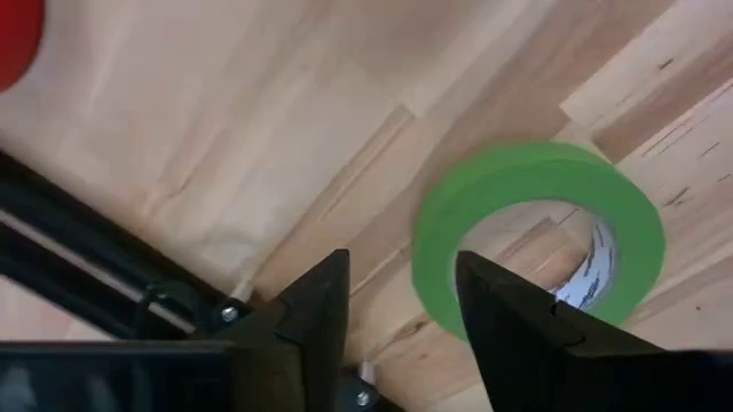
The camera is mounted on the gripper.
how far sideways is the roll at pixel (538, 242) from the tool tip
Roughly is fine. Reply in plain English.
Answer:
Centering the tool tip on the roll at pixel (538, 242) calls for a sideways translation of 9 centimetres to the right.
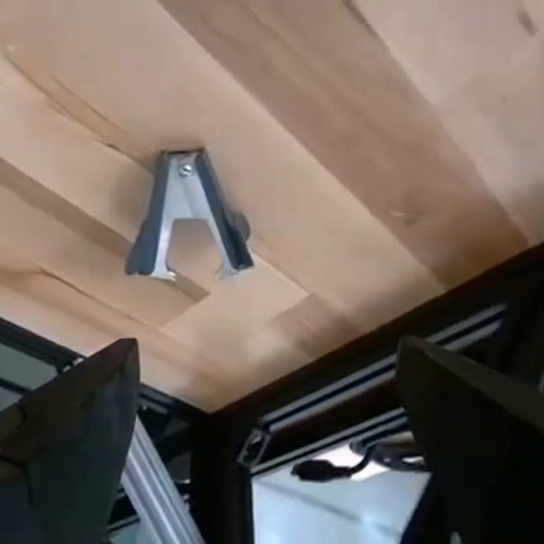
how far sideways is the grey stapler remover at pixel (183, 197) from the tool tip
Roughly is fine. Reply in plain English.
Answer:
Centering the tool tip on the grey stapler remover at pixel (183, 197) calls for a sideways translation of 3 centimetres to the left.
